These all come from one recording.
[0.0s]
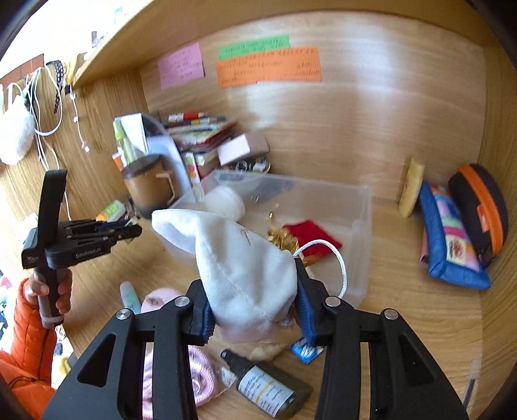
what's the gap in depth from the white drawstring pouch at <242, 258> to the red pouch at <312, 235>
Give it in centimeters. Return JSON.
{"value_cm": 18.2}
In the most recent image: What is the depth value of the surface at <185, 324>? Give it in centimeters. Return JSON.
{"value_cm": 6.6}
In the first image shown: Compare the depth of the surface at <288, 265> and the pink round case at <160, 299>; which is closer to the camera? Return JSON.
{"value": "surface at <288, 265>"}
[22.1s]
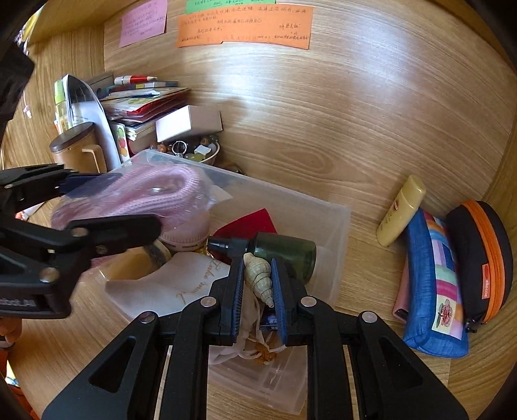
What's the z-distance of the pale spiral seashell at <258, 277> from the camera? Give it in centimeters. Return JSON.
{"value_cm": 11.1}
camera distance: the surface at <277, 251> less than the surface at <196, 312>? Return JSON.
{"value": false}
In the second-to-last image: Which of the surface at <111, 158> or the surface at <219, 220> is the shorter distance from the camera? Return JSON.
{"value": "surface at <219, 220>"}
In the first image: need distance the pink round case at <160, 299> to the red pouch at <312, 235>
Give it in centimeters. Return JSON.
{"value_cm": 21.3}
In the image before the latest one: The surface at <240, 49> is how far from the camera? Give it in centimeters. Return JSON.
{"value_cm": 27.4}
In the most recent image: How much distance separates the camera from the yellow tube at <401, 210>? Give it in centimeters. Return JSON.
{"value_cm": 19.5}
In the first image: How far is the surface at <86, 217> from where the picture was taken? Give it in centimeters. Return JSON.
{"value_cm": 36.2}
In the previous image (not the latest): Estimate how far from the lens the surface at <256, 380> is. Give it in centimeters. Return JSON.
{"value_cm": 11.4}
